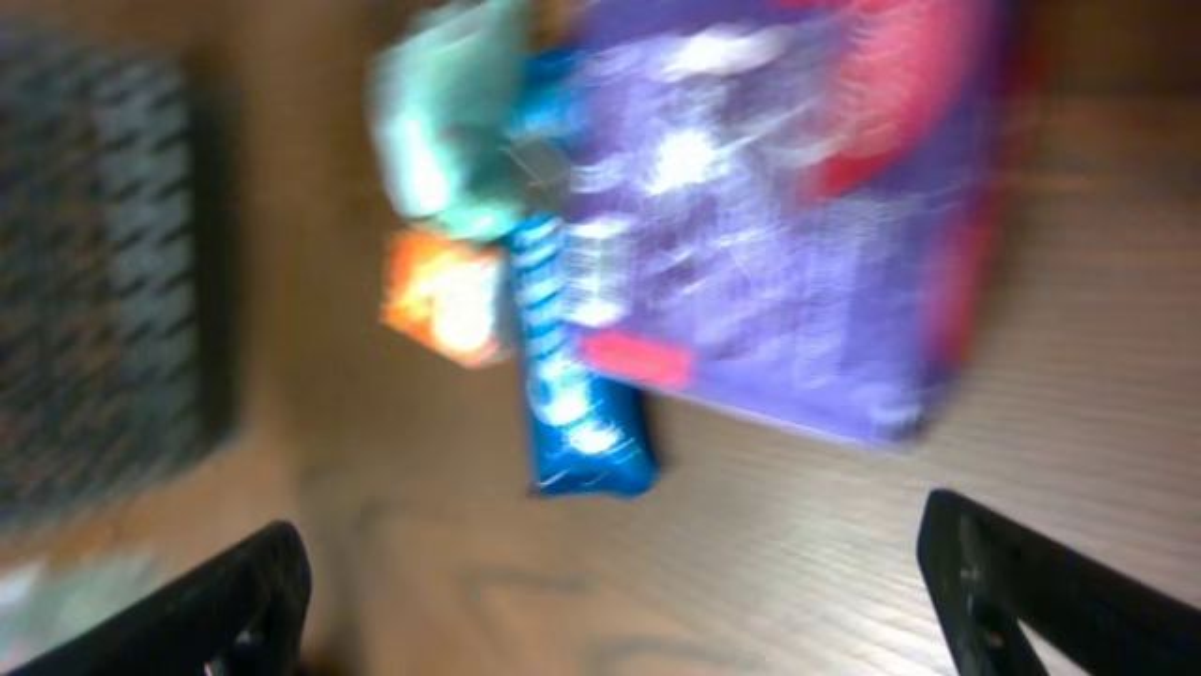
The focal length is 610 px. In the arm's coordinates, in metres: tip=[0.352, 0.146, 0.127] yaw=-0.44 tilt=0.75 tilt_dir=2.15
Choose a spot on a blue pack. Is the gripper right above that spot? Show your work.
Blue pack: pixel (593, 459)
Spot straight below the gripper: (855, 420)
Gap right in the picture ≈ -0.096 m
Gap up in the picture ≈ -0.025 m
Picture right, in the arm's axes = (cos(yaw), sin(yaw)) = (cos(-0.44), sin(-0.44)) = (0.905, -0.426)
Picture up, in the arm's axes = (-sin(yaw), cos(yaw)) = (0.426, 0.905)
Move = gap right · picture right + gap up · picture up = -0.096 · (0.905, -0.426) + (-0.025) · (0.426, 0.905) = (-0.098, 0.018) m
New position = tip + move = (0.352, 0.146) + (-0.098, 0.018) = (0.254, 0.164) m
Distance to move = √((-0.098)² + 0.018²) = 0.100 m
Lined up (within 0.02 m)? 0.100 ≥ 0.02, so no
